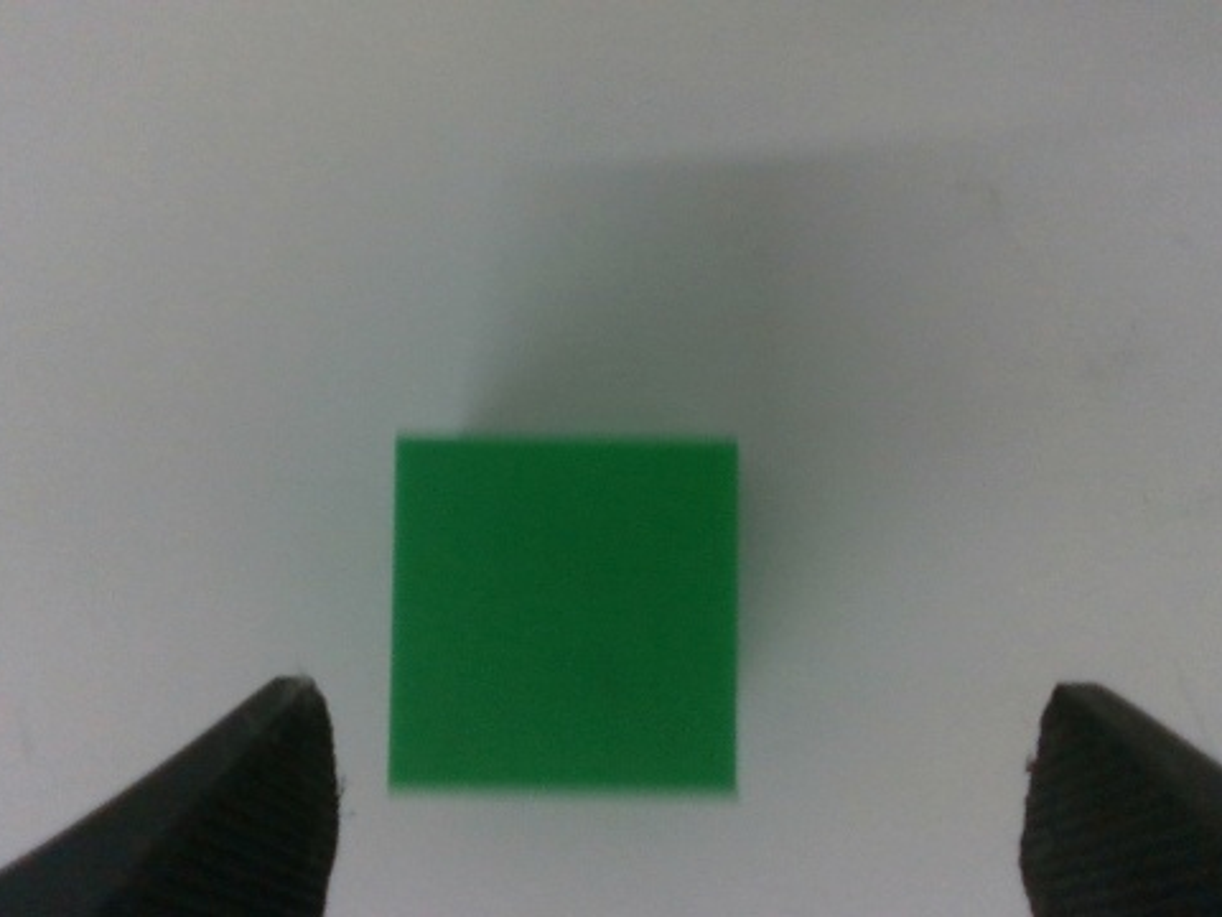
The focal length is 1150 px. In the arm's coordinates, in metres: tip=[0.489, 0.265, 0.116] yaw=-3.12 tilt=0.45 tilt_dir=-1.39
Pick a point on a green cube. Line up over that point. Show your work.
Green cube: at (563, 612)
Going straight down, the gripper lands at: (688, 700)
Offset right in the picture ~ -0.018 m
Offset up in the picture ~ 0.013 m
Picture right, in the arm's axes = (cos(yaw), sin(yaw)) = (cos(-3.12), sin(-3.12)) = (-1.000, -0.022)
Picture up, in the arm's axes = (-sin(yaw), cos(yaw)) = (0.022, -1.000)
Move = offset right * picture right + offset up * picture up = -0.018 * (-1.000, -0.022) + 0.013 * (0.022, -1.000) = (0.018, -0.013) m
New position = tip + move = (0.489, 0.265) + (0.018, -0.013) = (0.507, 0.252) m
Length of the move = sqrt(0.018**2 + (-0.013)**2) = 0.022 m
Lined up before the move (within 0.02 m)? 0.022 >= 0.02, so no
